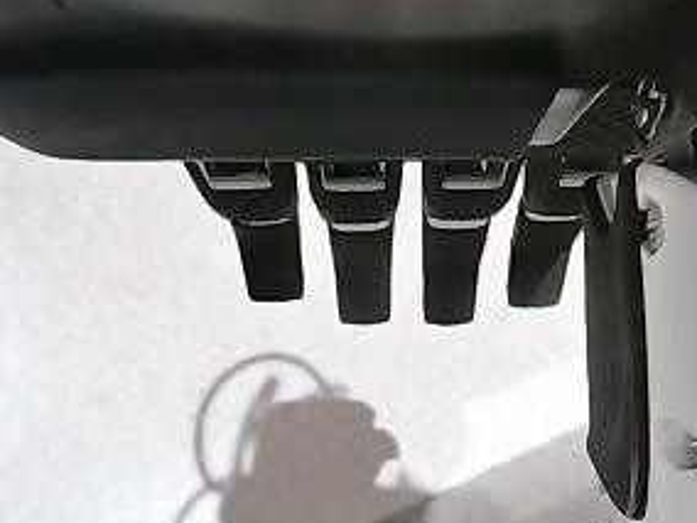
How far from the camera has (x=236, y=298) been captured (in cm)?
60.6

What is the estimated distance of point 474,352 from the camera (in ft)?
1.983

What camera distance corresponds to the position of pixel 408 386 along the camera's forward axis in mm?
590

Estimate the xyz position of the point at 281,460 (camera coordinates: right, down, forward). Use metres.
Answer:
(-0.048, 0.142, 0.561)

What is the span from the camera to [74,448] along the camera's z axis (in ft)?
1.805

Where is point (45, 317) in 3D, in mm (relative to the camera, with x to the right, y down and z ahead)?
(-213, 42, 585)

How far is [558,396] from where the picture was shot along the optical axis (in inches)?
23.42

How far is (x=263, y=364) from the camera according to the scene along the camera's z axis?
588 mm

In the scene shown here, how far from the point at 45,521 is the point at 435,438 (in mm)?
273

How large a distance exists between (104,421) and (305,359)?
0.146 meters

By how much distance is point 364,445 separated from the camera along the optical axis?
0.571m

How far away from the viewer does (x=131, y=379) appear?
0.574 meters

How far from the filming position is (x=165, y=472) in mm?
550

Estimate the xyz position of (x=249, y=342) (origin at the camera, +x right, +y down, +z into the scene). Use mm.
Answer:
(-73, 61, 593)
